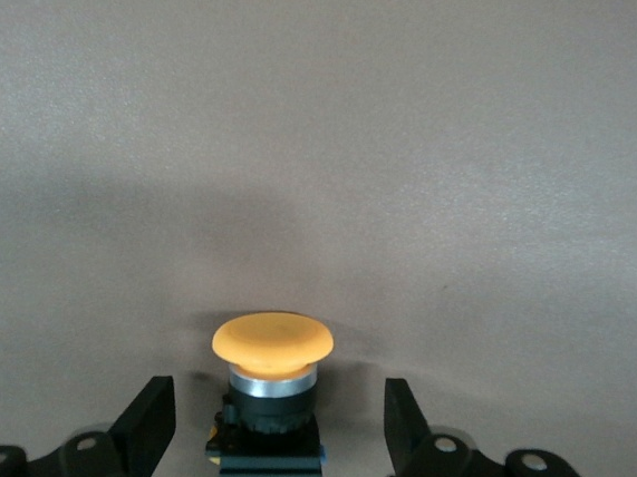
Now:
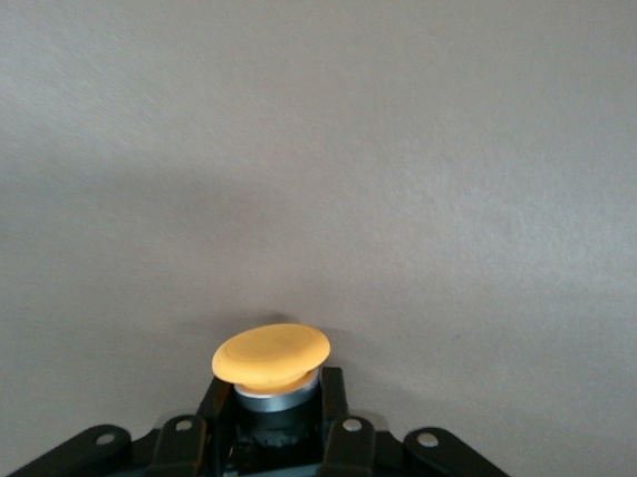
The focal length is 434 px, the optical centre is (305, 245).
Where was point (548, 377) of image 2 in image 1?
[543, 325]
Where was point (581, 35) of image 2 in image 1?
out of view
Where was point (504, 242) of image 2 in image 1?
[486, 183]
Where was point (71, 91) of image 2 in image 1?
[4, 53]
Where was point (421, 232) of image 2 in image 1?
[395, 178]
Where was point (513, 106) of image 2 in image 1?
[484, 34]
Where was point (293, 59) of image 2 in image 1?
[243, 1]
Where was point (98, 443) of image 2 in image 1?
on the gripper
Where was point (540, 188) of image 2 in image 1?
[520, 122]
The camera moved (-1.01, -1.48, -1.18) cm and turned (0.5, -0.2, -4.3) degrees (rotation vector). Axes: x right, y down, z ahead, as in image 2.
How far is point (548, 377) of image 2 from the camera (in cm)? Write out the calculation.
Match in image 1: (543, 325)
Lens distortion: small
Without the rotation = (543, 325) rotated by (-0.5, 0.2, 4.3) degrees = (539, 347)
Disparity in y = 347 − 377 = -30 px
Pixels from centre = 347 − 245 = 102 px
Depth = (focal length × move down − pixels from centre × move ahead) ÷ disparity = (434 × (-1.48) − 102 × (-1.18)) ÷ (-30) = (-642.32 − (-120.36)) ÷ (-30) = -521.96 ÷ (-30) = 17.4 cm
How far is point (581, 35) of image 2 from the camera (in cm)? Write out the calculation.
Match in image 1: out of view, so can't triangulate
Depth by eye ≈ 15.8 cm
